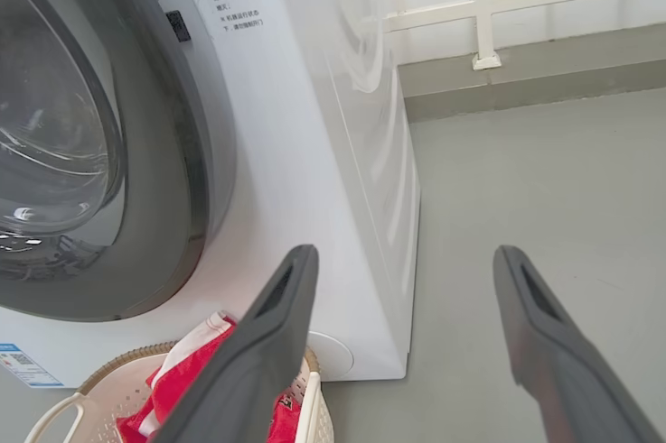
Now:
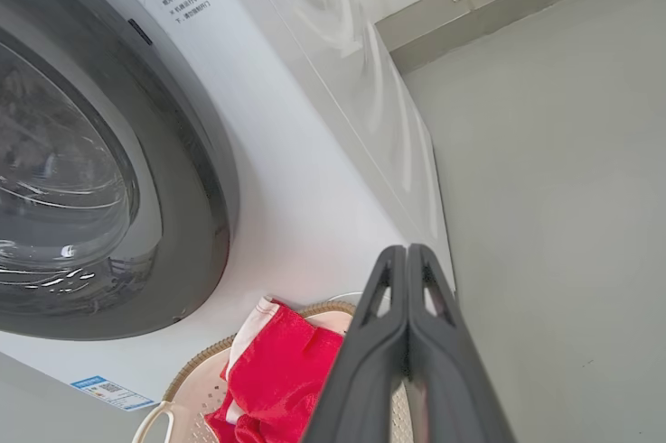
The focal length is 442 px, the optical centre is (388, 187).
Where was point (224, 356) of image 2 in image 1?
[156, 362]
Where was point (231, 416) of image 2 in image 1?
[146, 427]
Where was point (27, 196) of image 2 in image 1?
[4, 143]
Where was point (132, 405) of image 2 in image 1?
[38, 383]
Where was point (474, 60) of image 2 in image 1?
[477, 130]
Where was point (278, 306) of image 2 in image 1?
[230, 325]
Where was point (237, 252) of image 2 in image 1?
[203, 261]
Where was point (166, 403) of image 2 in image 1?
[80, 396]
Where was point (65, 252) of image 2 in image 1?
[19, 213]
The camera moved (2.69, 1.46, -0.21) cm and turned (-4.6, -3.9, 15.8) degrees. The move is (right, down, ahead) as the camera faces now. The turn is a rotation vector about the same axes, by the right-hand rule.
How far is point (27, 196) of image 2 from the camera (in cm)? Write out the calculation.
Same point in image 1: (4, 143)
Lens distortion: too large to triangulate
Depth by eye ≈ 49.0 cm
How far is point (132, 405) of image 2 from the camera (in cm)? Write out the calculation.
Same point in image 1: (38, 383)
Lens distortion: too large to triangulate
Depth by eye ≈ 72.8 cm
